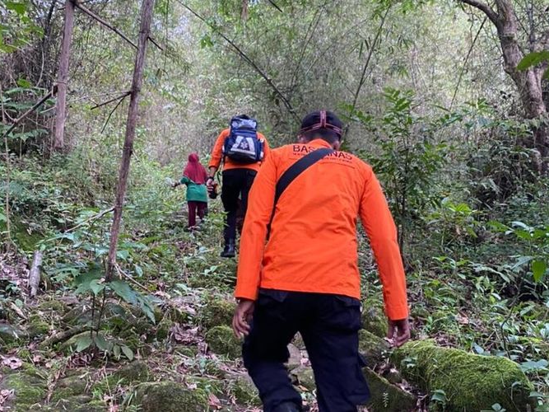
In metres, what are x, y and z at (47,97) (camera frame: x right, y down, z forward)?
(-1.44, -0.69, 3.29)

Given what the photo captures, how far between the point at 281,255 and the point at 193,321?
2384 millimetres

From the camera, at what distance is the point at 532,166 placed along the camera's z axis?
8.04 meters

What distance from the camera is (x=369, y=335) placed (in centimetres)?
432

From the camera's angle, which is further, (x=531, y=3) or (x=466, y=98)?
(x=466, y=98)

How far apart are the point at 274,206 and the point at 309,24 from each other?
809cm

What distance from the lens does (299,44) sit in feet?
34.0

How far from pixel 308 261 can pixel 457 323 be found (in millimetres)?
2893

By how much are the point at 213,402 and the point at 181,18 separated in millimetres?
10579

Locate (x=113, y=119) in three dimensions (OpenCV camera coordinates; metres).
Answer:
(-3.10, -1.65, 9.97)

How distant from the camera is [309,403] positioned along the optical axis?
363 cm

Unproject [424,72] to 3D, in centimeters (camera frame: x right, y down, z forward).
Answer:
(340, -301, 1179)

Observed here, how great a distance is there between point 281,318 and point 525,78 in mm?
7393

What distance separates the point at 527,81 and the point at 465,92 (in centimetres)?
219

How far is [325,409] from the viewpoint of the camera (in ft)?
8.19

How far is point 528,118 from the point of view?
830 cm

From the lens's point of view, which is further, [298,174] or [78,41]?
[78,41]

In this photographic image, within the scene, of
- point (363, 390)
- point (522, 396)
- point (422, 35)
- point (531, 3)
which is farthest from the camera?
point (422, 35)

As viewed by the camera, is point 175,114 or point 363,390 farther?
point 175,114

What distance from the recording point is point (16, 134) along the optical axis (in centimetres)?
749

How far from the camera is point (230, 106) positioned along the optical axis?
41.7 ft

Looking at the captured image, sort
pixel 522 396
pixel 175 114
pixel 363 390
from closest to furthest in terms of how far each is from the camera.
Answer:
pixel 363 390
pixel 522 396
pixel 175 114

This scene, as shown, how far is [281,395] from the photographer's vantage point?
102 inches
